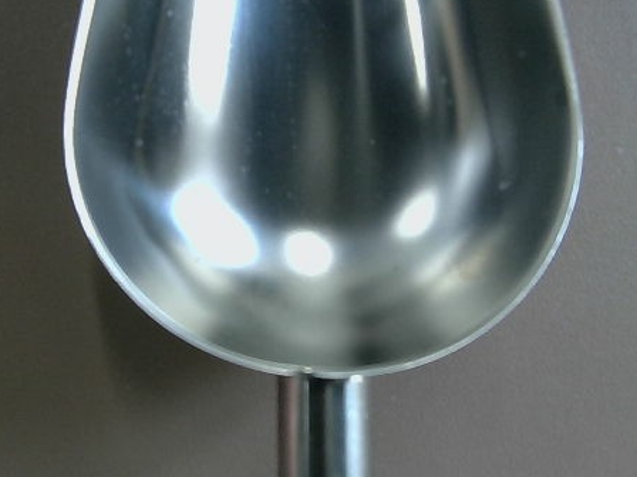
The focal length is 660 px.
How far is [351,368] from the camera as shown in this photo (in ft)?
0.37

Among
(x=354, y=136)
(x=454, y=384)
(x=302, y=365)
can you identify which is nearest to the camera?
(x=302, y=365)

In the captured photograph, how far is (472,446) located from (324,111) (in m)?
0.09

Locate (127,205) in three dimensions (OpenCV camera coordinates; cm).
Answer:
(-3.6, -0.6, 12.1)

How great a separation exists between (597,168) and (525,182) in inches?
1.61

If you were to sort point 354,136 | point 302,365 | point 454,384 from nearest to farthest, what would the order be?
point 302,365, point 354,136, point 454,384

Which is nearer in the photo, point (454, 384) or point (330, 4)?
point (330, 4)

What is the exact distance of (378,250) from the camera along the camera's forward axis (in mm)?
133

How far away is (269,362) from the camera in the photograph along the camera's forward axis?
0.11m

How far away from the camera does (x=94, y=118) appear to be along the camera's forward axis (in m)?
0.12

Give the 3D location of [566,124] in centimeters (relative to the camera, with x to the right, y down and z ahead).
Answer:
(4.8, -2.2, 13.4)

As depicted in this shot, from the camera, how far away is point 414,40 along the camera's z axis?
5.46 inches

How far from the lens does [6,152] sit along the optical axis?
0.496ft

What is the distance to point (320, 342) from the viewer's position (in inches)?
4.66

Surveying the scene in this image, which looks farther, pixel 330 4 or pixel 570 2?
pixel 570 2

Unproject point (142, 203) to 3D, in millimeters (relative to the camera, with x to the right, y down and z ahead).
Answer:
(-33, -7, 123)

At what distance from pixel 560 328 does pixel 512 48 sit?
0.07 m

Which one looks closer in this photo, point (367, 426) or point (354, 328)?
point (354, 328)

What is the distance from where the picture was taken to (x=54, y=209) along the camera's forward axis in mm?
153

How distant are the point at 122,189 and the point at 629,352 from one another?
0.416 ft

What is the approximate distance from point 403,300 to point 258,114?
4.8 cm

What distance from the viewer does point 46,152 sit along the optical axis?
0.15 meters

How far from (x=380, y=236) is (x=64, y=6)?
9.1 cm
